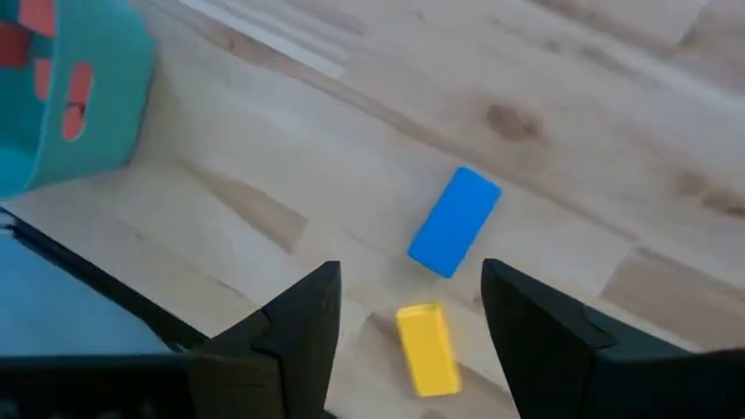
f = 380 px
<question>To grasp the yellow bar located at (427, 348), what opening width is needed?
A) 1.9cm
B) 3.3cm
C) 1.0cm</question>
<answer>B</answer>
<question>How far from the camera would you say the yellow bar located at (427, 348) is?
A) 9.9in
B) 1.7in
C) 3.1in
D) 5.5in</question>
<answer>A</answer>
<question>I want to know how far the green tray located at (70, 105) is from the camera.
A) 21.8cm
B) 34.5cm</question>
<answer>A</answer>
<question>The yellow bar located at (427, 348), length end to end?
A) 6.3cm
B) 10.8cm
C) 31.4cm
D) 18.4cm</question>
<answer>A</answer>
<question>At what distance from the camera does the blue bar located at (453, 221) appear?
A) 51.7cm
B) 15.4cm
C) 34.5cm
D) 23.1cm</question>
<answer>D</answer>
